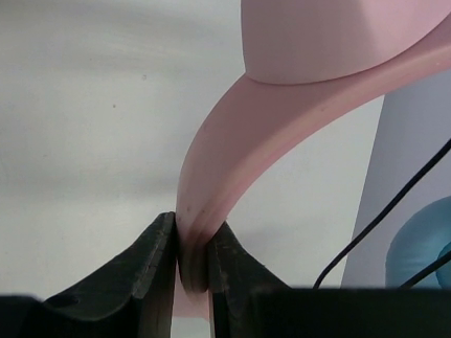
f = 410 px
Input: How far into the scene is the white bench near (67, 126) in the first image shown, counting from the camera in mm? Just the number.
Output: 323
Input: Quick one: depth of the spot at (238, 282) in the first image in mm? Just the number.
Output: 83
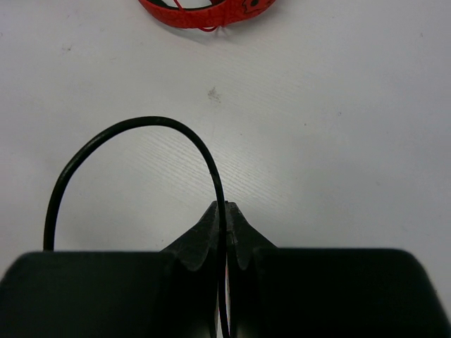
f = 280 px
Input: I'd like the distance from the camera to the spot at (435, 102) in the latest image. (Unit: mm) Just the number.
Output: 295
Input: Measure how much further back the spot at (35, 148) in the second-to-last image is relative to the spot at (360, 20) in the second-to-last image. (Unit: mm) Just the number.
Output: 223
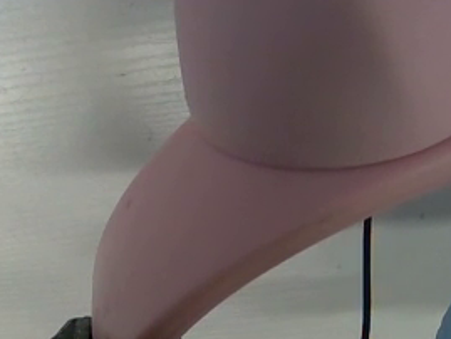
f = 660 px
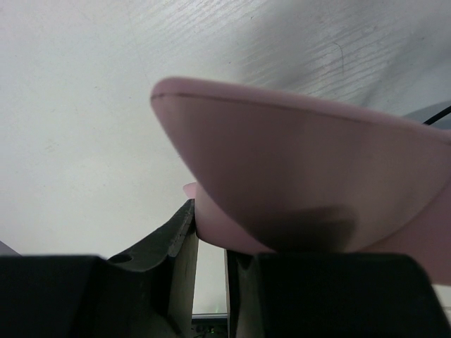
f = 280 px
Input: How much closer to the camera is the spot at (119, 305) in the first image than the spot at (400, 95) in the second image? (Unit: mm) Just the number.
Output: 233
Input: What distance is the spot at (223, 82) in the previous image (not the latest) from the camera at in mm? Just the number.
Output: 107
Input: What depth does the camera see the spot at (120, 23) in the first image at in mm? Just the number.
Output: 332
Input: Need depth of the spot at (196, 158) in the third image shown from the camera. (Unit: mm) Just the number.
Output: 110
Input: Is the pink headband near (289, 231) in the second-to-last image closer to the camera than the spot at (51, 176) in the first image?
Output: Yes
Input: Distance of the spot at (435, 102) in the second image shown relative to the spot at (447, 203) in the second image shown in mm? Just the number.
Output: 107
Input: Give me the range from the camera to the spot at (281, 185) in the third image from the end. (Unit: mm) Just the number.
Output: 297
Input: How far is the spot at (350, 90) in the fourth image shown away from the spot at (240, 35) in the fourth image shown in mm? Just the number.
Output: 76
